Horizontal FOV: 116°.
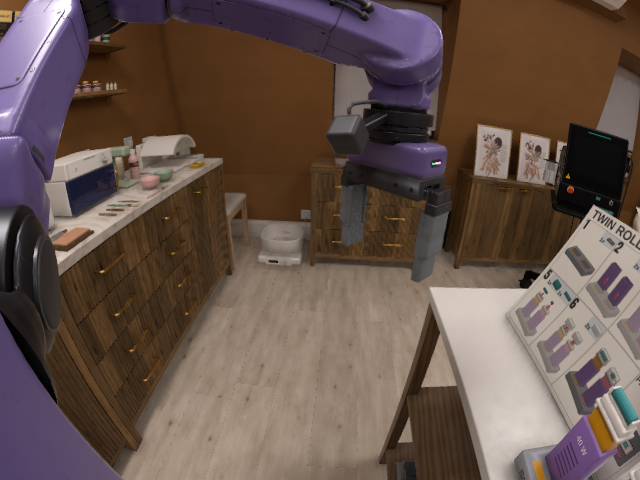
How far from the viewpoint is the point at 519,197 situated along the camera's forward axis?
212.1 centimetres

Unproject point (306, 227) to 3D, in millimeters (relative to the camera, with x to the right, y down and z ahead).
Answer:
(-119, -110, 2793)

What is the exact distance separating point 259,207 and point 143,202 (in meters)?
1.655

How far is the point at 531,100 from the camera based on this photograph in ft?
6.214

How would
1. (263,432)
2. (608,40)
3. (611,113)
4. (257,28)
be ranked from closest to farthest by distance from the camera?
(257,28) → (263,432) → (608,40) → (611,113)

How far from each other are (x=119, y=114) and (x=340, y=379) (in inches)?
76.99

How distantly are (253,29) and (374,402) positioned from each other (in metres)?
1.453

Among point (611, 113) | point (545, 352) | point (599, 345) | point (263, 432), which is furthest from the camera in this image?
point (611, 113)

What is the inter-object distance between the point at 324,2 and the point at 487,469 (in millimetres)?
548

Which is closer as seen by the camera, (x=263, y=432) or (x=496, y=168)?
(x=263, y=432)

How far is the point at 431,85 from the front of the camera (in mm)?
263

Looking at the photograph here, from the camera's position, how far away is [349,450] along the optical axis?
1.081 m

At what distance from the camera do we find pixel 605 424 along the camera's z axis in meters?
0.187

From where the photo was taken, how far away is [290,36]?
247 millimetres

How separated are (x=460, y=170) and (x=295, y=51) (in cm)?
155.2

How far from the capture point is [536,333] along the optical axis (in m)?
0.480

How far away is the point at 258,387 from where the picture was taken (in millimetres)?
1372

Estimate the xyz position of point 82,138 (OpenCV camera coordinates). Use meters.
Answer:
(-1.246, -0.533, 1.277)

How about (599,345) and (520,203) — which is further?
(520,203)

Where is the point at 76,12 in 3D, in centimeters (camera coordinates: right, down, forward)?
(-19.7, -18.4, 15.4)

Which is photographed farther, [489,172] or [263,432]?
[489,172]

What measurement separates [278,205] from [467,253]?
165.0 cm

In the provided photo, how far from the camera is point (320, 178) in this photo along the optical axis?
2.132 meters
